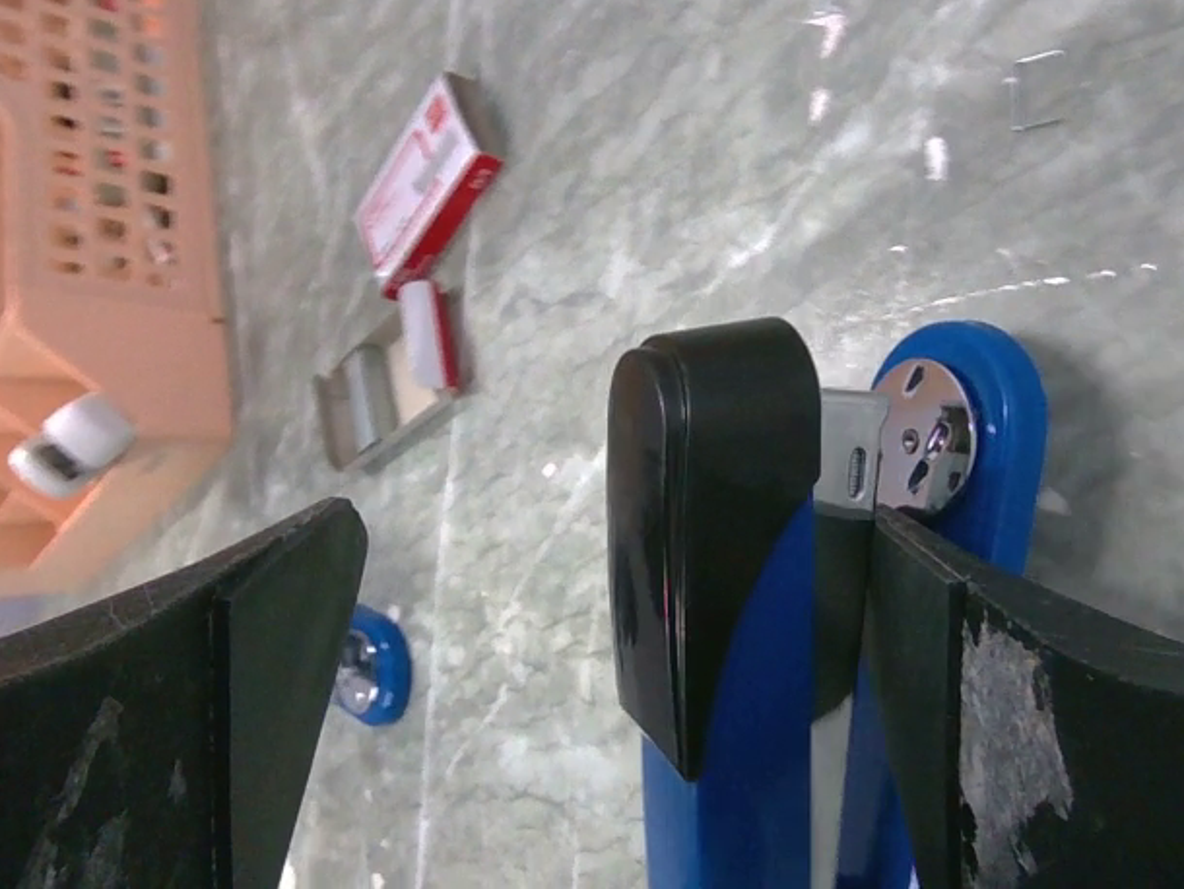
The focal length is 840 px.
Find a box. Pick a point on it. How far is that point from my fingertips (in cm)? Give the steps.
Where the fingertips would meet: at (603, 525), depth ~ 14.9 cm
Box: at (441, 165), depth ~ 26.6 cm
Ahead = object depth - fingertip depth = 26.6 - 14.9 = 11.7 cm
Right of the fingertips ~ -5.6 cm
Down from the fingertips ~ -9.9 cm
Straight-line distance = sqrt(ahead**2 + right**2 + down**2) = sqrt(11.7**2 + (-5.6)**2 + (-9.9)**2) = 16.3 cm
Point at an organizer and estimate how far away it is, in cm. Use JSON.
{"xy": [24, 132], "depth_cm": 39.3}
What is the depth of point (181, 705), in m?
0.09
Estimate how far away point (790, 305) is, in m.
0.18
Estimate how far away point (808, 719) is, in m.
0.12
